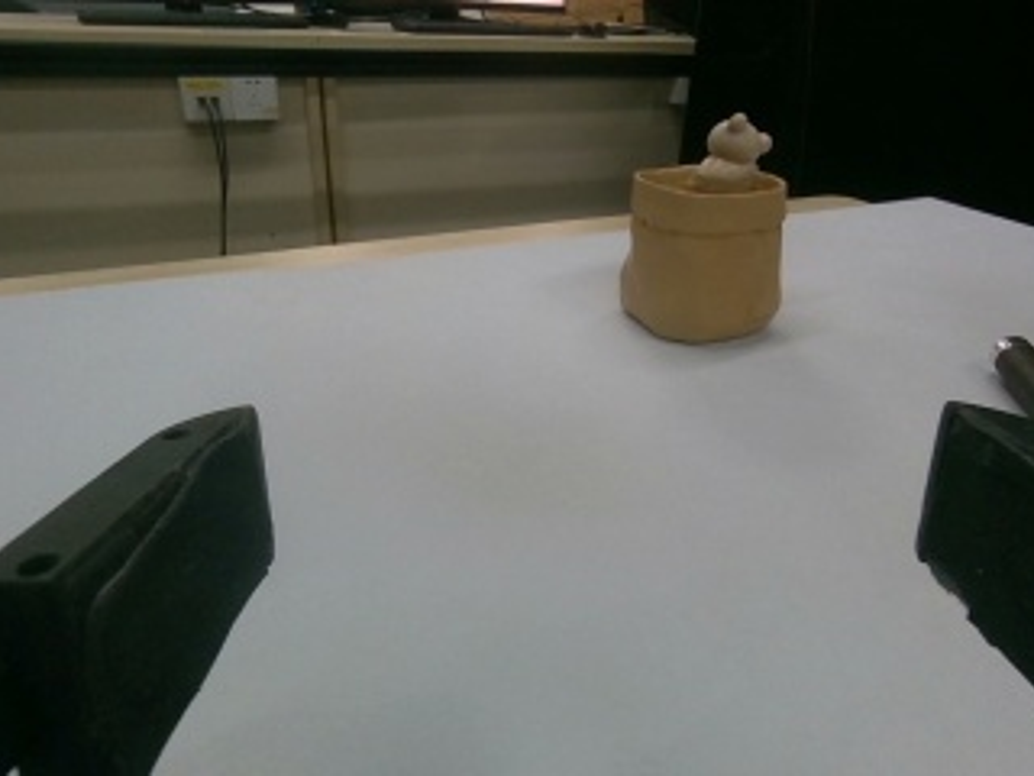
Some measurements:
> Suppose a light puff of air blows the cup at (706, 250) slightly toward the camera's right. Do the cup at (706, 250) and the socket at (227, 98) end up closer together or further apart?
further apart
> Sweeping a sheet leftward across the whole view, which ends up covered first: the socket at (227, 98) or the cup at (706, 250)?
the cup
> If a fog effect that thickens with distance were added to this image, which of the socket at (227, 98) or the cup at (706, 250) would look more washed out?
the socket
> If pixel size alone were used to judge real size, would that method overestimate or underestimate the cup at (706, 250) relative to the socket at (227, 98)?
overestimate
